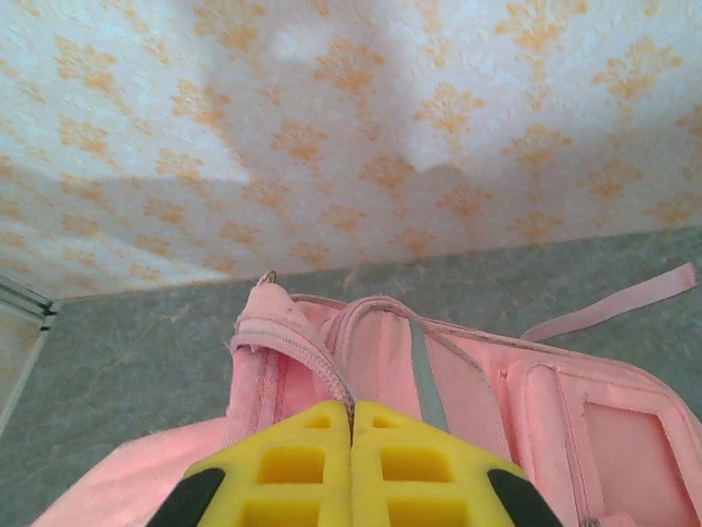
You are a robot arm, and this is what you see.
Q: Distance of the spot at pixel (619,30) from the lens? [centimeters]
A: Close to 30.0 cm.
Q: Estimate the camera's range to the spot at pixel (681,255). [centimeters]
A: It's roughly 45.8 cm from the lens.
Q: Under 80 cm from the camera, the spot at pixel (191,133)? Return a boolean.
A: true
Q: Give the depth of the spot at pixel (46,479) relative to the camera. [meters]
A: That's 0.577 m.
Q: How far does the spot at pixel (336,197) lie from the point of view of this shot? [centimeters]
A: Looks like 48.1 cm.
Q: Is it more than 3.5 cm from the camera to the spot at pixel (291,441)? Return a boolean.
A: true
